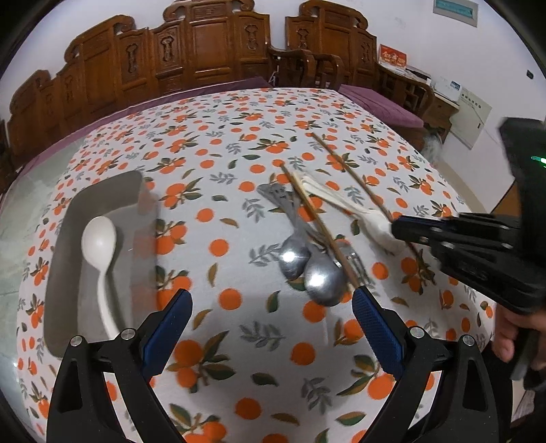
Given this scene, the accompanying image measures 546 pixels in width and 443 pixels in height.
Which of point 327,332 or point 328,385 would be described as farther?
point 327,332

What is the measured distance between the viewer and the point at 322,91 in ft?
1.917

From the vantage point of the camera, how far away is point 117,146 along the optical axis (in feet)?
1.125

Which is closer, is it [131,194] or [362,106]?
[131,194]

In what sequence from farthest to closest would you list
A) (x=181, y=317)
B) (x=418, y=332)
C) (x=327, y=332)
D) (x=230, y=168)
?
(x=230, y=168), (x=327, y=332), (x=181, y=317), (x=418, y=332)

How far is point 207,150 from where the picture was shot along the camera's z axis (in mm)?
319

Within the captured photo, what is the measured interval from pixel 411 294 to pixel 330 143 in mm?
288

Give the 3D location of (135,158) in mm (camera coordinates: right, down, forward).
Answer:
(-252, -134, 309)

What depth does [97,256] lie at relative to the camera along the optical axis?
17.5 centimetres

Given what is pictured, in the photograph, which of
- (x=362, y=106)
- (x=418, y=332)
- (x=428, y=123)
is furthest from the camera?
(x=428, y=123)

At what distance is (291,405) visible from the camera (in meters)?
0.126

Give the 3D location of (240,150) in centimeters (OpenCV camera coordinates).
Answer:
(-5.2, -13.3, 31.9)

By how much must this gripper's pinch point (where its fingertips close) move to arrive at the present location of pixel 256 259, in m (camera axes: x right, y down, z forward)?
(-0.015, -0.008, 0.076)

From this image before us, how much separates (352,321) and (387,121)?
98.0cm

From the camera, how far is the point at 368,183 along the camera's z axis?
0.288 m

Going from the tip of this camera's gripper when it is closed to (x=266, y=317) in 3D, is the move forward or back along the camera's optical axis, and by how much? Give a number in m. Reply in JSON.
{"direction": "forward", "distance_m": 0.042}

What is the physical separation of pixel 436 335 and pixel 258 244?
22.7 centimetres

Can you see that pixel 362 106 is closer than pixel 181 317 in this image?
No

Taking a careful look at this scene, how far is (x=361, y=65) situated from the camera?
1.029 meters

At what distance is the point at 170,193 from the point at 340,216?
0.729ft

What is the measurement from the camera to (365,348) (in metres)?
0.156

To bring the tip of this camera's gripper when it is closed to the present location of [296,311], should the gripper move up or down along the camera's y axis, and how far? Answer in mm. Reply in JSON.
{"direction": "down", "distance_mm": 36}

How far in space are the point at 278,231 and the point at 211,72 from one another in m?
1.174

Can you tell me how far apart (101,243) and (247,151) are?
252 millimetres

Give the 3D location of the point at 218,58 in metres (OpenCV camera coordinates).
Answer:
(-0.306, -0.977, 0.852)

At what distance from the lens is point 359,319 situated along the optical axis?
105 millimetres

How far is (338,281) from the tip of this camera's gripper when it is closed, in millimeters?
79
